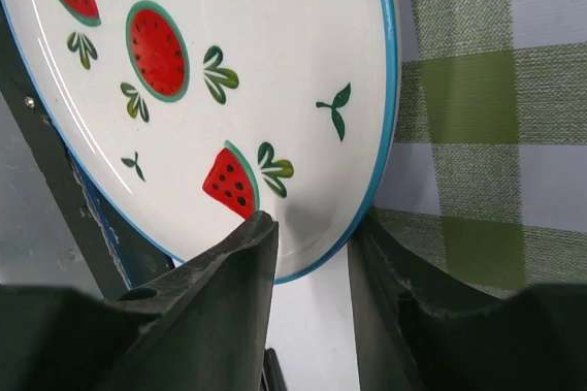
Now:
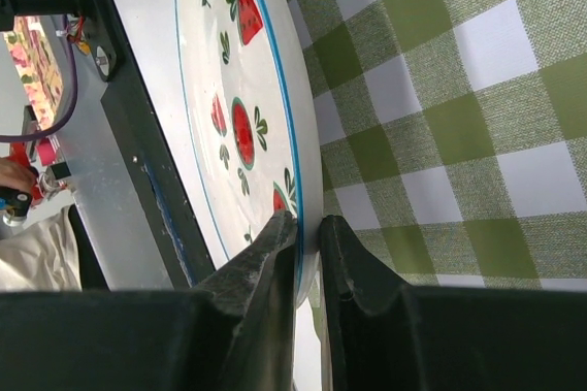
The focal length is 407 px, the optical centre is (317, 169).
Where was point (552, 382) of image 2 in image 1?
on the gripper
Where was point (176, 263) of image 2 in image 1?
[104, 255]
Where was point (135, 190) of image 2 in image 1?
[26, 141]
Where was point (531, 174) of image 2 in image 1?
out of view
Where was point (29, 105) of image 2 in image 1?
out of view
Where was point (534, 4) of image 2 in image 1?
out of view
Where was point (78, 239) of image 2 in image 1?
out of view
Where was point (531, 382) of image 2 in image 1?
on the gripper
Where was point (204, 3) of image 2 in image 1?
out of view
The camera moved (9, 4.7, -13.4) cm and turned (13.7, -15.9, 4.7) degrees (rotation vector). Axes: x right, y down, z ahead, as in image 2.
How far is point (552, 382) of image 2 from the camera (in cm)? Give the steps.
Match in image 1: it moves with the camera, so can't triangulate
Depth by eye ≈ 2.9 cm
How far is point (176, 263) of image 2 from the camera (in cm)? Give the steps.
Match in image 1: (104, 255)
Lens distortion: small
Without the rotation = (104, 255) rotated by (-13.7, 15.9, -4.7) degrees = (233, 363)
Shift in y = 363 − 263 = 100 px
Pixels from centre = 363 − 169 = 194 px
Depth = (focal length × move down − pixels from centre × move ahead) / shift = (407 × 4.7 − 194 × (-13.4)) / 100 = (1912.9 − (-2599.6)) / 100 = 4512.5 / 100 = 45.1 cm
